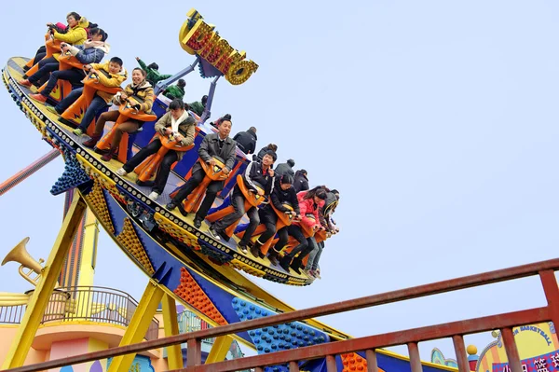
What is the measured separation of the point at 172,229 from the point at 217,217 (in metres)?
0.63

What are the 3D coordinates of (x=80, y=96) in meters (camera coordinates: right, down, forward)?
(-2.30, -1.03, 6.44)

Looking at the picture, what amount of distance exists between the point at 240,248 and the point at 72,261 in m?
9.12

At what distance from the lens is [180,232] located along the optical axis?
605 centimetres

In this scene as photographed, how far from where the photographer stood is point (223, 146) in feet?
20.2

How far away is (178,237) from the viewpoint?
6156 mm

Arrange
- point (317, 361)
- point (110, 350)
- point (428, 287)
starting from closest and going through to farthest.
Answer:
point (428, 287), point (110, 350), point (317, 361)

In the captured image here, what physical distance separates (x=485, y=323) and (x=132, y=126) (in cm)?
464

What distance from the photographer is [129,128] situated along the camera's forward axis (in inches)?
236

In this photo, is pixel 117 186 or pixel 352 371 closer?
pixel 352 371

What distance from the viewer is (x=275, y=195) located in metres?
6.77

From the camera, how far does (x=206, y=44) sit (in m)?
8.95

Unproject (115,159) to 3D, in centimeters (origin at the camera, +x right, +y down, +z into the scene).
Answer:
(-186, -30, 633)

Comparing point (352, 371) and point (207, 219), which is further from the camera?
point (207, 219)

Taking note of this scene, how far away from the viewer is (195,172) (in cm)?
601

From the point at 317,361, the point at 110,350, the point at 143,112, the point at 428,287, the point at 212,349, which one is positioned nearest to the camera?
the point at 428,287

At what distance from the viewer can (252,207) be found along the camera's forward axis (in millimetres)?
6473

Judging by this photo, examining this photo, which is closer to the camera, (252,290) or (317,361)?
(317,361)

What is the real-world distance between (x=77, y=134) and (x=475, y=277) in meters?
5.13

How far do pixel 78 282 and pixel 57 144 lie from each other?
784 centimetres

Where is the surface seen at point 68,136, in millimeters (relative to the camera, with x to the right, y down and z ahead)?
(-2346, -549, 6188)

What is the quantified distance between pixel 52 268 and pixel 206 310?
97.6 inches

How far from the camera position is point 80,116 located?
6.50 meters
